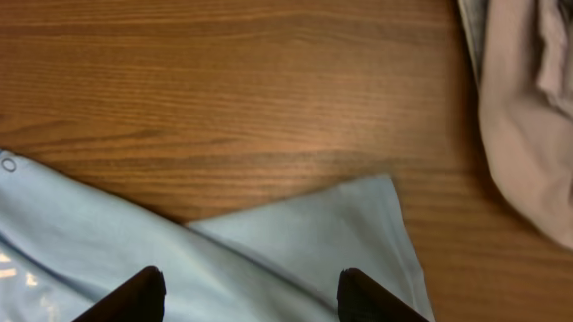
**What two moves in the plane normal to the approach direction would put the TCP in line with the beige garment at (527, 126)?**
To center the beige garment at (527, 126) on the tool axis, the gripper moves 142 millimetres to the right and 21 millimetres up.

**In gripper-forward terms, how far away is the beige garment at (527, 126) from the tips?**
The forward distance from the fingertips along the approach axis to the beige garment at (527, 126) is 88 millimetres.

